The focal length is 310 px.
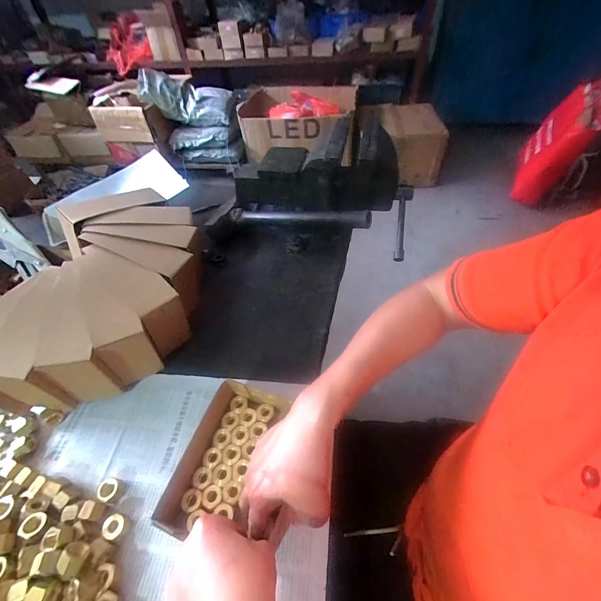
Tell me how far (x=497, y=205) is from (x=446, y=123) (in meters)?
0.526

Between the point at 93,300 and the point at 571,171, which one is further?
the point at 571,171

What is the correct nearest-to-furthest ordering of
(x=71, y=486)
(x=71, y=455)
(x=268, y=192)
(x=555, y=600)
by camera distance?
(x=555, y=600)
(x=71, y=486)
(x=71, y=455)
(x=268, y=192)

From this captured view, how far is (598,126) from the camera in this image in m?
1.459

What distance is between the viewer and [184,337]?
0.478m

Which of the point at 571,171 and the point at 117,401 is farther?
the point at 571,171

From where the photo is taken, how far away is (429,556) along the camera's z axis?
1.208 ft

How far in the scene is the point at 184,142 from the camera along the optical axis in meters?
1.595

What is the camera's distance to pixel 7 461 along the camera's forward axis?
0.371 metres

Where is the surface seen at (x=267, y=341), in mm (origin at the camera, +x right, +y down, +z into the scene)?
(-52, 66, 489)

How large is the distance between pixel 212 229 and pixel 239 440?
1.308ft

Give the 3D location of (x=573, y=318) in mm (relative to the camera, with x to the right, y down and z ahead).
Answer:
(202, 13, 228)

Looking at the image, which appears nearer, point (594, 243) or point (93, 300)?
point (594, 243)

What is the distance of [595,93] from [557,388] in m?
2.034

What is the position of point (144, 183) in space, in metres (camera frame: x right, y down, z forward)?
(-0.340, -0.254, 0.670)

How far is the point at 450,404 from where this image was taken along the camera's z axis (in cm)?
108.6

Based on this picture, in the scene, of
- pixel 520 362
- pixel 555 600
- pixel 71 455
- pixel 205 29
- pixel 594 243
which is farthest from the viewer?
pixel 205 29

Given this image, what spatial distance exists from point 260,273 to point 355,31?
2.140 m

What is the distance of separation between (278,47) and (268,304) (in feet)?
5.047

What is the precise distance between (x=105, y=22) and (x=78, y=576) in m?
2.284

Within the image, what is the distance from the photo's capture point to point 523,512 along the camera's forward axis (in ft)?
0.708

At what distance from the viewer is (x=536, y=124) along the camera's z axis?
202.7 cm

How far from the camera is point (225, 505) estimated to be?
1.077ft
